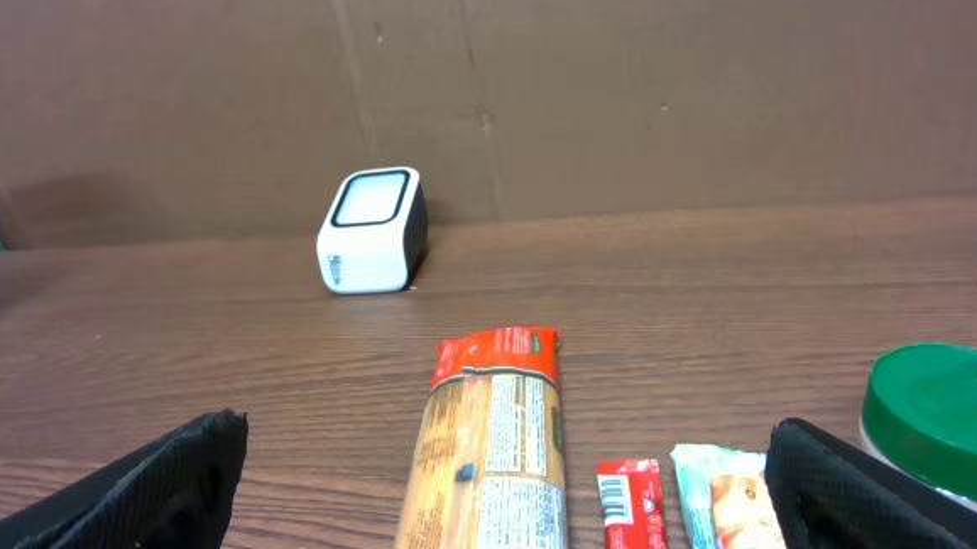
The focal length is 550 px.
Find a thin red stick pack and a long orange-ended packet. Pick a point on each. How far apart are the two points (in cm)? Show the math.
Thin red stick pack: pixel (631, 504), depth ≈ 27.5 cm
Long orange-ended packet: pixel (492, 436), depth ≈ 29.9 cm
Gap in the image plane ≈ 7.5 cm
Depth gap = 29.9 - 27.5 = 2.4 cm
Straight-line distance = sqrt(gap in the image plane^2 + depth gap^2) = sqrt(7.5^2 + 2.4^2) = 7.9 cm
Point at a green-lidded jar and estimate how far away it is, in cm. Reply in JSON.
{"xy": [964, 419], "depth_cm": 20.6}
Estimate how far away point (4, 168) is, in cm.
77.9
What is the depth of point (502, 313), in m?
0.47
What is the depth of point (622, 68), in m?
0.55
